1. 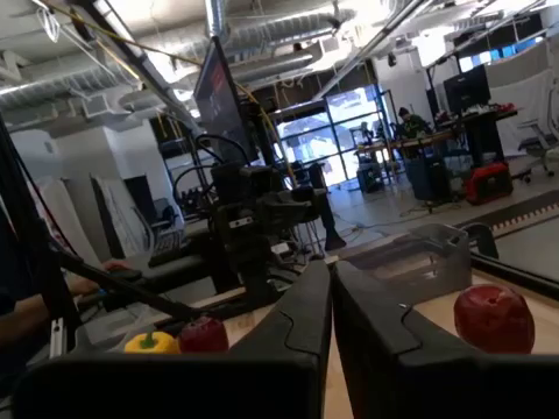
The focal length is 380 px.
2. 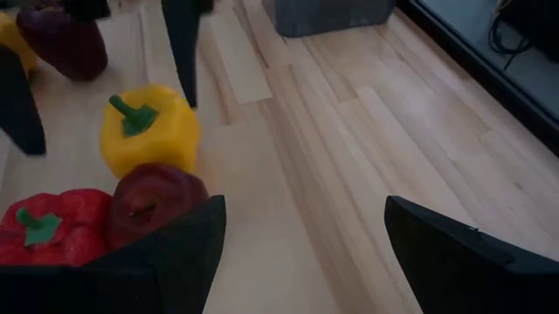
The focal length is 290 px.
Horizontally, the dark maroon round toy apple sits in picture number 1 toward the right.
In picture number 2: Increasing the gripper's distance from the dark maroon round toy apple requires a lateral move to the right.
